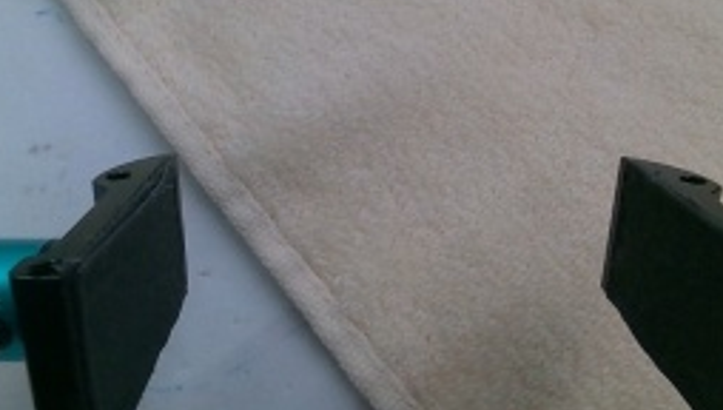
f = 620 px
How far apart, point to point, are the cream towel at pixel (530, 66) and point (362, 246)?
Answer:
6.2 cm.
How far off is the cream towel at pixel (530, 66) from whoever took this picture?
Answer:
14.8 cm.
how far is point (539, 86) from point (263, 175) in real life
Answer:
6.9 cm.
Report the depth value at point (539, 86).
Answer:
14.6 cm.
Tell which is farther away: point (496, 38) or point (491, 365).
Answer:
Point (496, 38).
